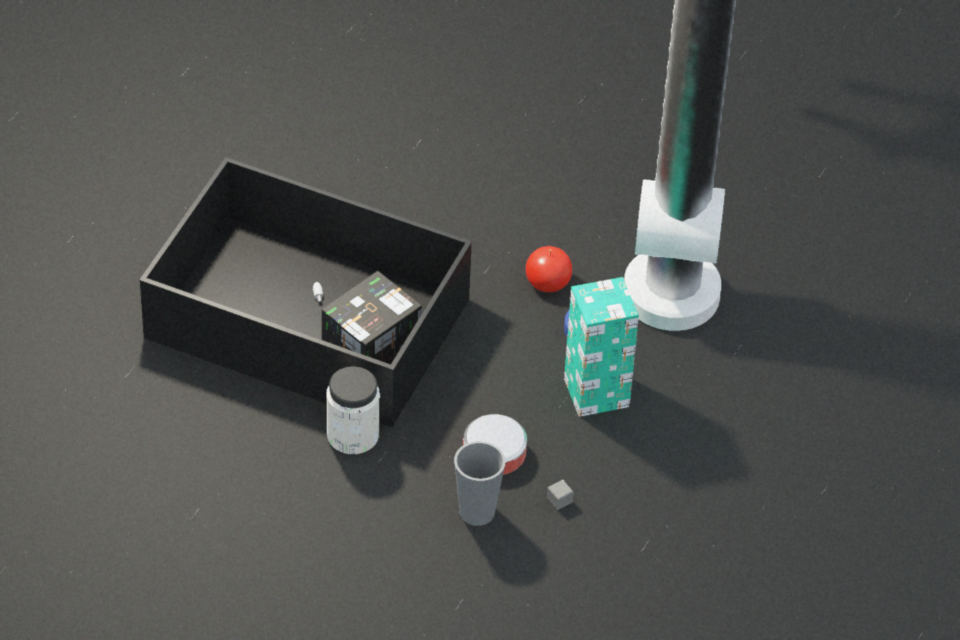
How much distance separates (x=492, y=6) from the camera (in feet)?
16.14

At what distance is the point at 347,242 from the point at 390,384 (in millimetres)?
317

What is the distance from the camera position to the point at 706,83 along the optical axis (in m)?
4.21

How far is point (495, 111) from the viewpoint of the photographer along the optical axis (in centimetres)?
476.7

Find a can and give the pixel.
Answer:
(500,437)

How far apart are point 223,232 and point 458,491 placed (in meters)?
0.61

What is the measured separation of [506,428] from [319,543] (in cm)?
30.4

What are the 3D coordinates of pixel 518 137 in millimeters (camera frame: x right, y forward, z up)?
(57, 4732, 270)

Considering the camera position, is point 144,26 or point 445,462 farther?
point 144,26

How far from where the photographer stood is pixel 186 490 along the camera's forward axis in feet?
14.00

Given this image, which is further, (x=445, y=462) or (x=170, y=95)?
(x=170, y=95)

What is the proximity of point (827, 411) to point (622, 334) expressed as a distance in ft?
1.09

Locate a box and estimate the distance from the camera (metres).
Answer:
(601,346), 4.275 metres

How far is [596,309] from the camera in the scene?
4251mm

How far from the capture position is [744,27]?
490.7 centimetres

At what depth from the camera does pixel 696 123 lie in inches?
167.46

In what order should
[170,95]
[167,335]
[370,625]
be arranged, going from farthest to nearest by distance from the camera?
[170,95], [167,335], [370,625]

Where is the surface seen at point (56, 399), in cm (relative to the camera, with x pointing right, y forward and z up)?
(-57.8, 436.4, -10.8)

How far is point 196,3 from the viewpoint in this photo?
16.087ft
